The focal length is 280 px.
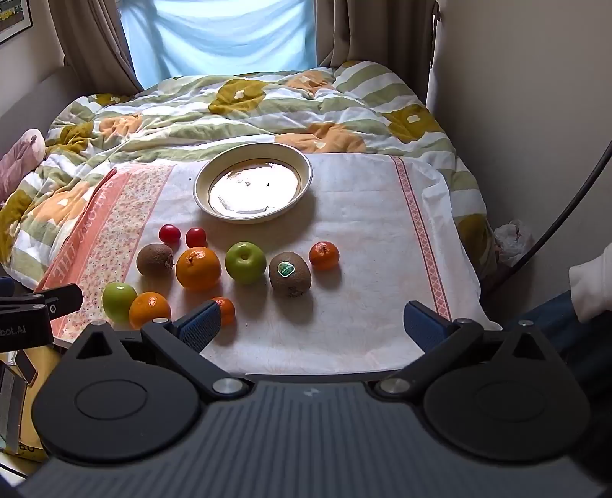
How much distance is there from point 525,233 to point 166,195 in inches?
37.62

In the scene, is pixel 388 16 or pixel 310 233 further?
pixel 388 16

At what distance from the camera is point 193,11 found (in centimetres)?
114.4

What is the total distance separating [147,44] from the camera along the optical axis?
4.077 feet

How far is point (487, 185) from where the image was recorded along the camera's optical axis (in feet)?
3.03

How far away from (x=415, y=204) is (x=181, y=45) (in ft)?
5.46

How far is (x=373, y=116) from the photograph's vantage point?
91.7 centimetres

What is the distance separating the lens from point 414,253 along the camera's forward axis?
1.281 feet

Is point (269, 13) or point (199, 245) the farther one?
point (269, 13)

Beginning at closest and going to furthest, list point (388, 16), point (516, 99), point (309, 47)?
point (516, 99)
point (388, 16)
point (309, 47)

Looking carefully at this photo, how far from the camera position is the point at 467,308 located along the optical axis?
28.7 cm

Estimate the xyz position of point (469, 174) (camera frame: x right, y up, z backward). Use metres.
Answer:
(0.462, 0.179, -0.721)

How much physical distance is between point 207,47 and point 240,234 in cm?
151.0

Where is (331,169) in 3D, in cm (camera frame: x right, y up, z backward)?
(4.0, 12.0, -51.2)

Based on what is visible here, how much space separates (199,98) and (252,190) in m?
0.91

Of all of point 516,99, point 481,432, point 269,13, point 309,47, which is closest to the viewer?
point 481,432

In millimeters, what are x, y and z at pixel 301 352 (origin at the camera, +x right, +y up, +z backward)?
(-9, -133, -308)

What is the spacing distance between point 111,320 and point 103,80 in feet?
5.62

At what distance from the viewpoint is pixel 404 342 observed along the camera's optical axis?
1.017ft

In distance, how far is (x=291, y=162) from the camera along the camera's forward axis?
0.50 m

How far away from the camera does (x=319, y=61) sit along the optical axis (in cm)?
132.3

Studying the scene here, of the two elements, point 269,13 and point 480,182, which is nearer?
point 480,182

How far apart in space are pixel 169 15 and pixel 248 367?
181.4 cm
